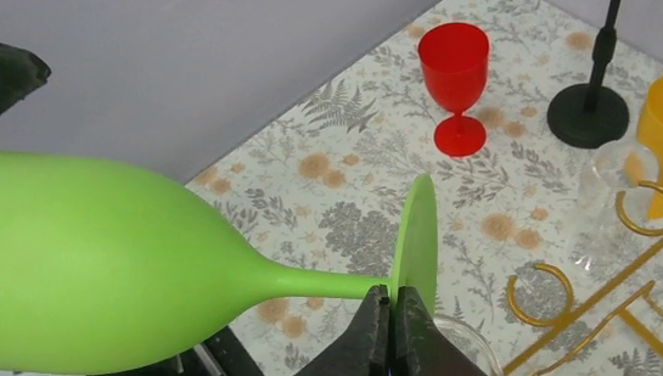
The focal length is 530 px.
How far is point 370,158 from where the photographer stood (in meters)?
0.76

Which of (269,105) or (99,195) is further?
(269,105)

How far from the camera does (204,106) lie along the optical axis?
0.81m

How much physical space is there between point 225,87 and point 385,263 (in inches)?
14.32

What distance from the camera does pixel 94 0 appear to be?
0.65 meters

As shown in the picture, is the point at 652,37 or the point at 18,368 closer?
the point at 18,368

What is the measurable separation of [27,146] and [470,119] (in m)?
0.57

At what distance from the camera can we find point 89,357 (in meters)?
0.17

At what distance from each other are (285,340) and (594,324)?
0.36 meters

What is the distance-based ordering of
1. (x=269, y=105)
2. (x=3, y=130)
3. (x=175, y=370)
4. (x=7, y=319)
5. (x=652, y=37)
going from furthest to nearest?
(x=269, y=105), (x=652, y=37), (x=3, y=130), (x=175, y=370), (x=7, y=319)

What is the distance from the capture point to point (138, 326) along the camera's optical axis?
163 millimetres

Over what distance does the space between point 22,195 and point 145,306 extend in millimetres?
52

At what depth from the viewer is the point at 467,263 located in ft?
2.07

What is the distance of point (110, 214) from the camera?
0.17 m

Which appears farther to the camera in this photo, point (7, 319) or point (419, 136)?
point (419, 136)

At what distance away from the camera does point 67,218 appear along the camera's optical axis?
0.546 feet

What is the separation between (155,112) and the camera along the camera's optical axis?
0.77m

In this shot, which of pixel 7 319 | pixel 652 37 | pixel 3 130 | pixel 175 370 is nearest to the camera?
pixel 7 319

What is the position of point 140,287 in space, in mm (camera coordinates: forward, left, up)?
(162, 56, -30)

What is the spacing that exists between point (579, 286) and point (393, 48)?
0.49 m

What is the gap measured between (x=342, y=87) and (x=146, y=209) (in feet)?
2.32

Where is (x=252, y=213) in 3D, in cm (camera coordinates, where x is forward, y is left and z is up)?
(75.7, 10.8, -3.7)

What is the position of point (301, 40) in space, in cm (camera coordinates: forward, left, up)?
(85.1, 4.3, 22.7)
